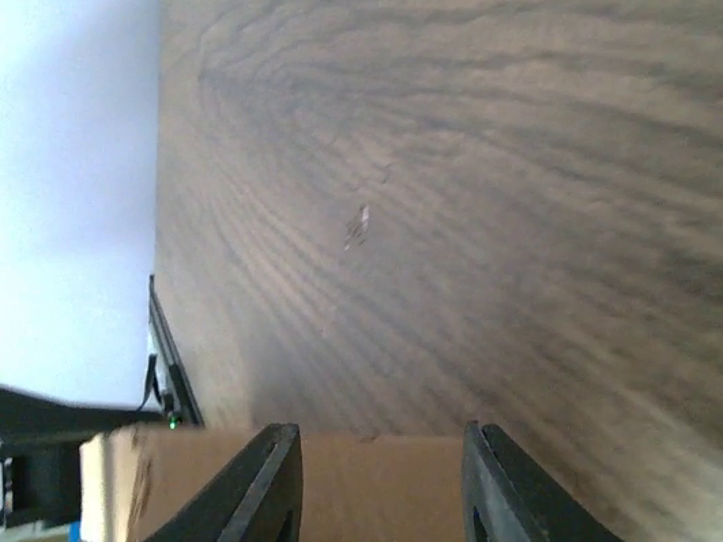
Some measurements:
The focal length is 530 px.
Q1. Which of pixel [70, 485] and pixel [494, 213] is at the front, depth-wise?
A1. pixel [494, 213]

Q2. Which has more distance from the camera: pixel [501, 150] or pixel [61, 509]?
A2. pixel [61, 509]

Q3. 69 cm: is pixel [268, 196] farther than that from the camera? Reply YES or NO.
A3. NO

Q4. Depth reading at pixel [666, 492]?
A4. ~10 cm

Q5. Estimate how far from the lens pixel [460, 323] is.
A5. ~15 cm

